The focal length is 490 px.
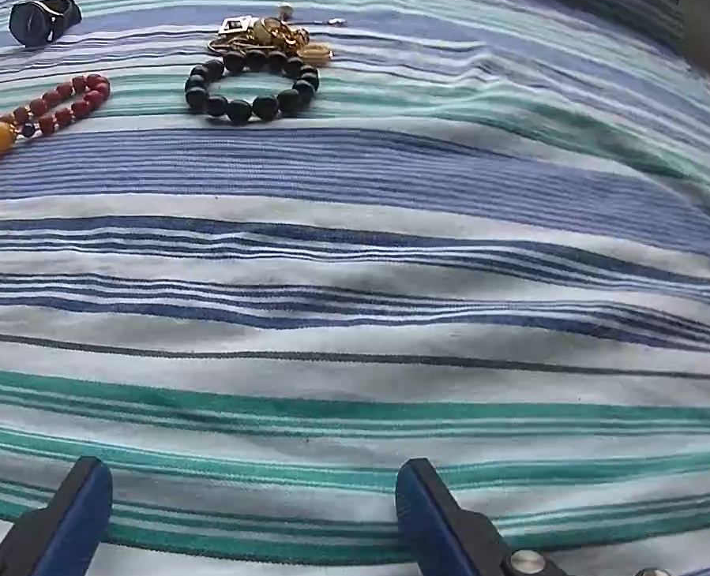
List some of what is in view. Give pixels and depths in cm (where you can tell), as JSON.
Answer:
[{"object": "black bead bracelet", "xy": [253, 87]}, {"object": "striped bedspread", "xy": [339, 275], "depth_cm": 16.3}, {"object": "dark watch", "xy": [44, 19], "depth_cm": 27.5}]

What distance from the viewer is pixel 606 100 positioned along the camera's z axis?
1.008 ft

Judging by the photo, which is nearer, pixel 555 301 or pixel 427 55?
pixel 555 301

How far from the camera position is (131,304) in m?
0.146

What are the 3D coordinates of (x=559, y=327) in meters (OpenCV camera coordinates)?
(0.073, 0.013, 0.161)

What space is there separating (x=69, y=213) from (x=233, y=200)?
6.9 cm

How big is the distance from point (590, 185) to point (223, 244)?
18.5 cm

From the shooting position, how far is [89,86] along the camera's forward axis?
0.233 m

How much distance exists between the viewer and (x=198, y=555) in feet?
0.337

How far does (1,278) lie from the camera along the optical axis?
147mm

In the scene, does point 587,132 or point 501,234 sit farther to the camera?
point 587,132

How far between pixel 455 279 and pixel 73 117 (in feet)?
0.681

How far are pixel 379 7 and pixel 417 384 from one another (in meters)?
0.340

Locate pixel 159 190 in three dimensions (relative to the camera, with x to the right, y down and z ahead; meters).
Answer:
(-0.078, -0.041, 0.184)

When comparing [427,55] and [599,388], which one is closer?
[599,388]

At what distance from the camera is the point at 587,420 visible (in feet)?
0.470

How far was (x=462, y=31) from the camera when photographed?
343mm

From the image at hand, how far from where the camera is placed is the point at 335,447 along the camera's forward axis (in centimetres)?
12.7
